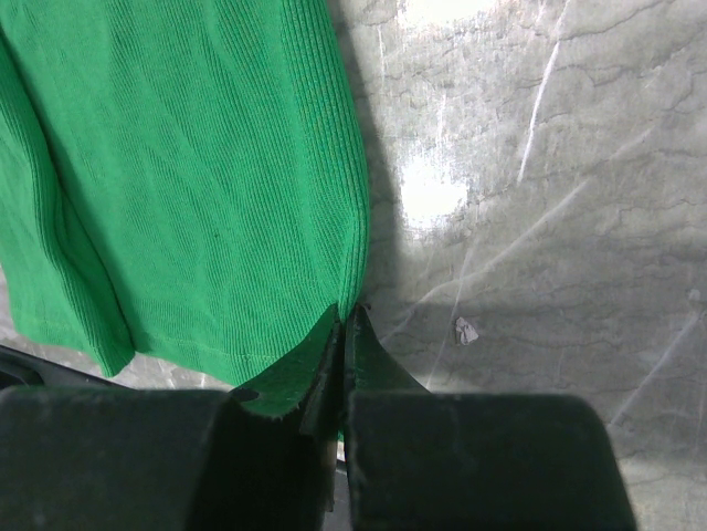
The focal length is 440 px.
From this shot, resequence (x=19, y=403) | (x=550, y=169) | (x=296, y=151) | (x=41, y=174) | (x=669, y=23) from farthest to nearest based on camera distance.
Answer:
(x=41, y=174) > (x=296, y=151) > (x=550, y=169) > (x=669, y=23) > (x=19, y=403)

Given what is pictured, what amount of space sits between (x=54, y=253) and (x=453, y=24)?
0.613 feet

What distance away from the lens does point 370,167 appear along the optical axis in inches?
5.02

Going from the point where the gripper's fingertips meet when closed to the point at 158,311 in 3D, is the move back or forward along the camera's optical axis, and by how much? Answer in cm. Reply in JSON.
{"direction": "forward", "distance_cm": 4.7}

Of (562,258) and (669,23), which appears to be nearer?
(669,23)

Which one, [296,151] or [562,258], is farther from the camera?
[296,151]

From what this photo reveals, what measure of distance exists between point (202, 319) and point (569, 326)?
0.458ft

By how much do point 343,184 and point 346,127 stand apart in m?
0.016

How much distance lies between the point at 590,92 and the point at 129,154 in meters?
0.159

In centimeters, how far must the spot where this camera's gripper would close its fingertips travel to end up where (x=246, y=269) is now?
4.2

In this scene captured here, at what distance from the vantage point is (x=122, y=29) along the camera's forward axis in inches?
5.82

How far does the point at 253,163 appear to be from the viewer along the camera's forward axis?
143 millimetres

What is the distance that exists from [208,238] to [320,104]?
75mm

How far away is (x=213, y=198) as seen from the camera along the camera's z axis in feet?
0.515

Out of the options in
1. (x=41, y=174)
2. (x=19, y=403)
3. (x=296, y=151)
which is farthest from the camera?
(x=41, y=174)

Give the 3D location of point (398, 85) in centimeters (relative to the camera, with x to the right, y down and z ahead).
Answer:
(1.0, -4.7, 11.4)

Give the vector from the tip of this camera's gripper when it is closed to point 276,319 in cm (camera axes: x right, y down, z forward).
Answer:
(-2.6, 0.2, 1.2)

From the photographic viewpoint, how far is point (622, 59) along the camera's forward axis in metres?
0.089

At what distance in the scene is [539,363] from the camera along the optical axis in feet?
0.408

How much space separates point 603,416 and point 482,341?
0.039 meters

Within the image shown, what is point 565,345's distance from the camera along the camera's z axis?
11.9 cm

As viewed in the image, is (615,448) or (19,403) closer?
(19,403)

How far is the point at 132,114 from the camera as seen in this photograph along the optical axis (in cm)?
16.1

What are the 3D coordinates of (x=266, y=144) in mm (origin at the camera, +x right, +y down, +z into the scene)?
(-30, -38, 138)

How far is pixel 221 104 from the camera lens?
0.140m

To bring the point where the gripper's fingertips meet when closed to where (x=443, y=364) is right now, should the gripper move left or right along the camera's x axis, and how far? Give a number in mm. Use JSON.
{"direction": "right", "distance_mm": 32}

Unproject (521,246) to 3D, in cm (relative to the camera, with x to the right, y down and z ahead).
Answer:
(4.2, -0.4, 11.4)
